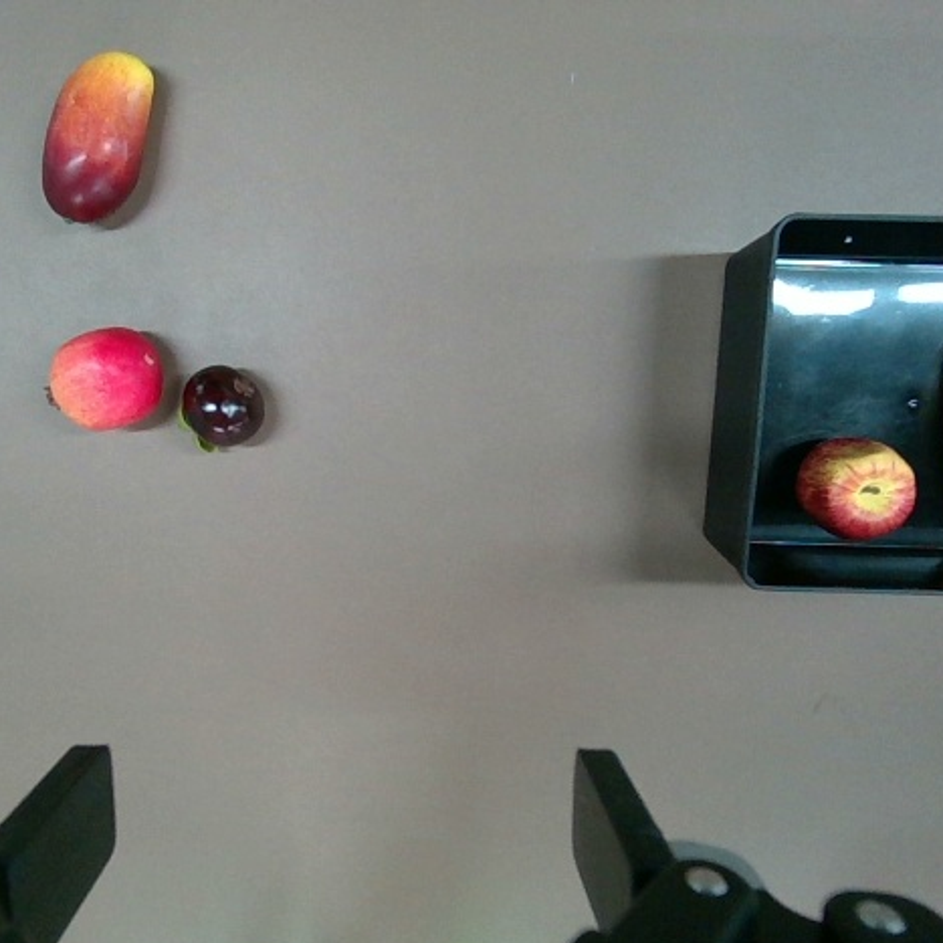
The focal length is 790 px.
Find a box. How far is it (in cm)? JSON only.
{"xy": [855, 313], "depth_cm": 58.4}
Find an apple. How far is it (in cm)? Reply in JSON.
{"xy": [855, 485], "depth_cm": 54.0}
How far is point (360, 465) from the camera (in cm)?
61.8
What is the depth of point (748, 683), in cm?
63.3
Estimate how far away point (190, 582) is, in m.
0.639
